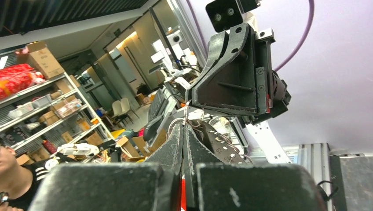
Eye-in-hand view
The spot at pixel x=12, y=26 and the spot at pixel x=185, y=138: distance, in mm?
About 4264mm.
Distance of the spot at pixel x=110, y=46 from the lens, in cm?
The camera is 506.8cm from the spot at pixel x=110, y=46.
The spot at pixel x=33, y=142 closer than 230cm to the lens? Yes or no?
no
